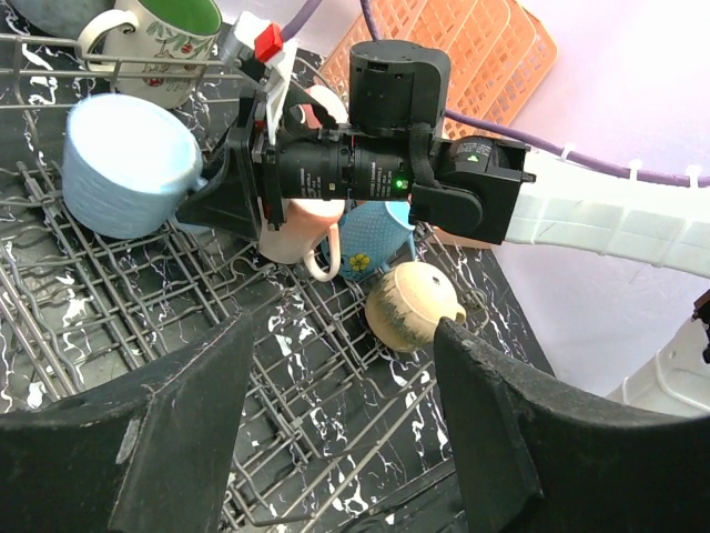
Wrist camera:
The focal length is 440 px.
[request] From the wrist camera view, how far is the cup located at <161, 30> from the fingertips?
[reply] 0.419 m.
[request] How far across, left or right, is the dish rack located at <94, 305> from the jaws?
[reply] 0.213 m to the left.
[request] Along the gripper's forward direction, how far do the fingertips have left to the dish rack located at <94, 305>?
[reply] 0.129 m.
